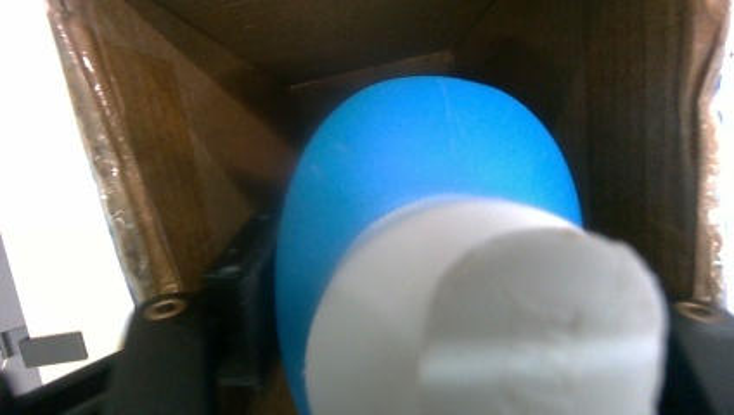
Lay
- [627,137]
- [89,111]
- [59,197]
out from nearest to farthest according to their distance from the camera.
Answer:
[89,111] → [627,137] → [59,197]

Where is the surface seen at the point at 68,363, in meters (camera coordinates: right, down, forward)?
(-0.212, 0.112, 0.266)

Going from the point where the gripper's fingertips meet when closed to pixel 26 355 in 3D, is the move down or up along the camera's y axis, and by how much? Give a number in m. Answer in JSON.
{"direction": "down", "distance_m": 0.099}

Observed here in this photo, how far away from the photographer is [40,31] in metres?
0.23

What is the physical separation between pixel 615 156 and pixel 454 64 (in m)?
0.14

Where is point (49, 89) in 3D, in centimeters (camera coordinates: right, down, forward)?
(-20.2, -7.6, 23.7)

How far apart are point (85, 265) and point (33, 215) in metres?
0.05

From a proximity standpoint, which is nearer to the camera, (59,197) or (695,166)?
(695,166)

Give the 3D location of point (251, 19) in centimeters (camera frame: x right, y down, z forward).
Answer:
(-2.9, -4.9, 9.7)

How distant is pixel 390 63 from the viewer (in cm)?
21.1

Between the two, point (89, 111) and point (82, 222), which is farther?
point (82, 222)

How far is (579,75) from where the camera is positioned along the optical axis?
0.313ft

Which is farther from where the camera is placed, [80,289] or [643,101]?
[80,289]

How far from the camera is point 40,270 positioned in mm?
256

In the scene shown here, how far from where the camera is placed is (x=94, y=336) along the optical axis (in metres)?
0.26

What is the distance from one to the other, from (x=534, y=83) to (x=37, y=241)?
0.31 meters

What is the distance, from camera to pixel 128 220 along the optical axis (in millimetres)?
64

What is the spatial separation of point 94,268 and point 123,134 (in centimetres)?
24.6

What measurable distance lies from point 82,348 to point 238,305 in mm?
272

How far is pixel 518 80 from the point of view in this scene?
4.96 inches

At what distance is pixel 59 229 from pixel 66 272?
3.0 centimetres

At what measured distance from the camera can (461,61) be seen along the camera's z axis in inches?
7.77

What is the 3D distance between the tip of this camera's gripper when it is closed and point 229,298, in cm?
5.5

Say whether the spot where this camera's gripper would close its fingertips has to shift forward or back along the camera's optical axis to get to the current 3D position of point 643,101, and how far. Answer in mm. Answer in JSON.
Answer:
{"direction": "back", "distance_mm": 37}

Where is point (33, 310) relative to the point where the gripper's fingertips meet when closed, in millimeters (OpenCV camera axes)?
(-243, 66, 148)

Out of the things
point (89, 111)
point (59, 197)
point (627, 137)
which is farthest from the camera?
point (59, 197)

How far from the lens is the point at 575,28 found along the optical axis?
0.09m
